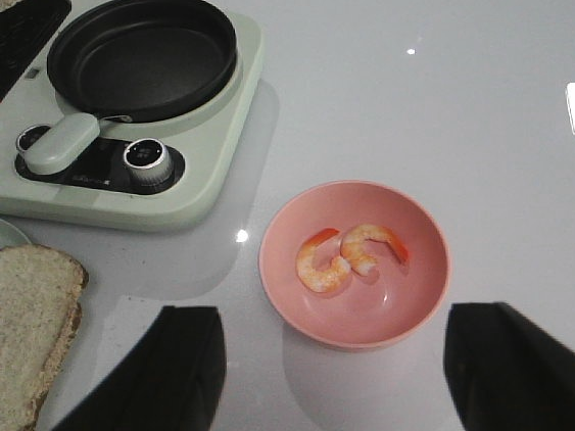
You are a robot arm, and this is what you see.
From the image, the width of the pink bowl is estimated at 131 mm.
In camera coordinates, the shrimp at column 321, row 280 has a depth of 391 mm.
